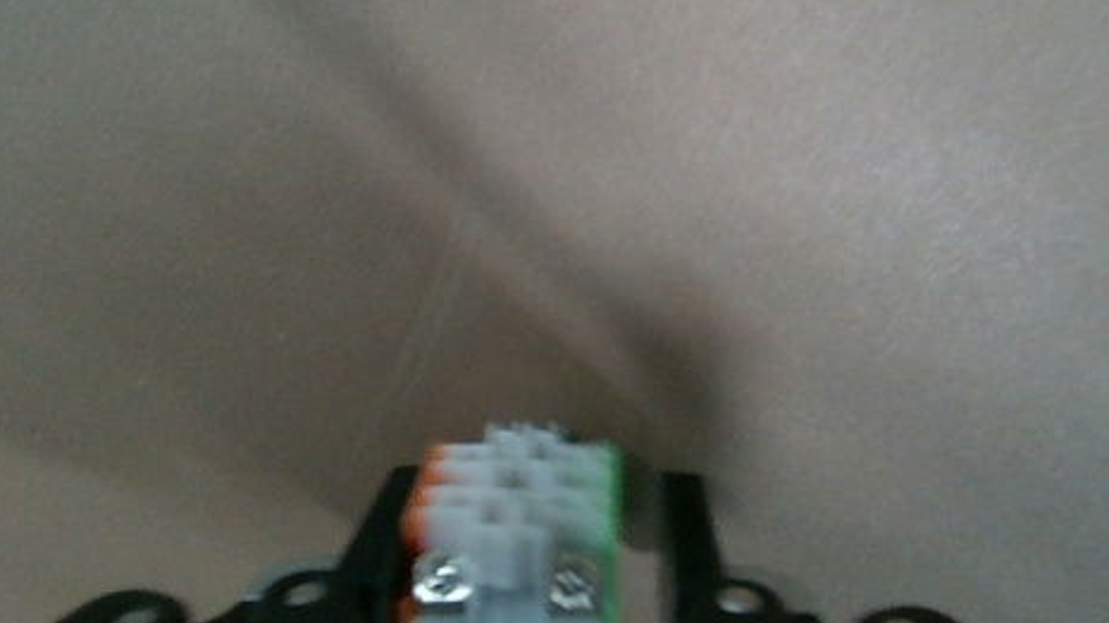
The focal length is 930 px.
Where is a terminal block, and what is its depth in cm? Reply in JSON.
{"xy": [513, 516], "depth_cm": 12.6}
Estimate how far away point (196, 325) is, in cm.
15.1
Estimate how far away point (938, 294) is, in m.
0.151
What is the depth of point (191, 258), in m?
0.149
